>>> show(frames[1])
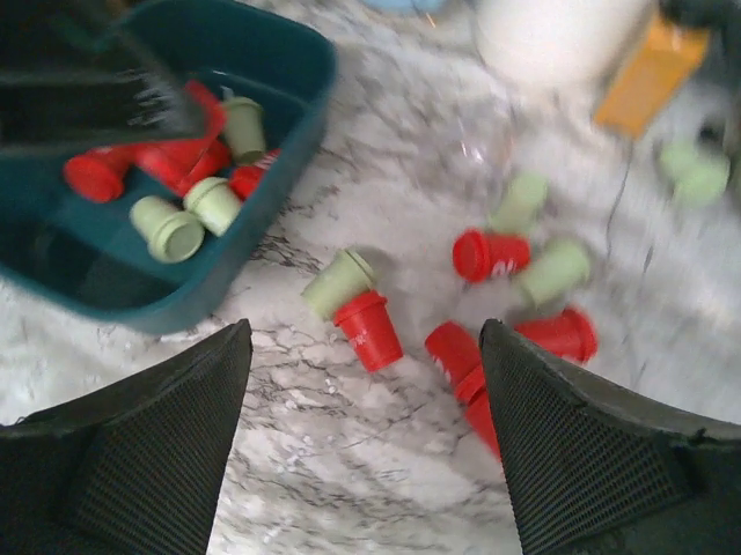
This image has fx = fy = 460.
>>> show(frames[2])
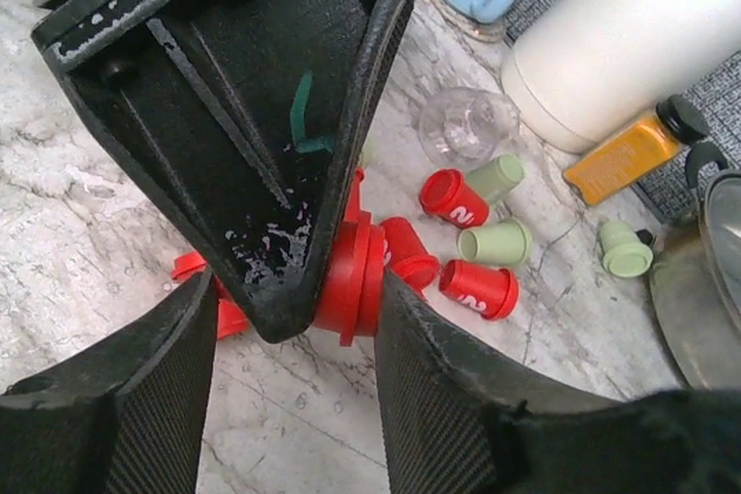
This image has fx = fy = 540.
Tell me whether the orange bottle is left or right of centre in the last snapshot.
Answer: right
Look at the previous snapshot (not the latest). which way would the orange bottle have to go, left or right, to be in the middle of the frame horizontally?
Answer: left
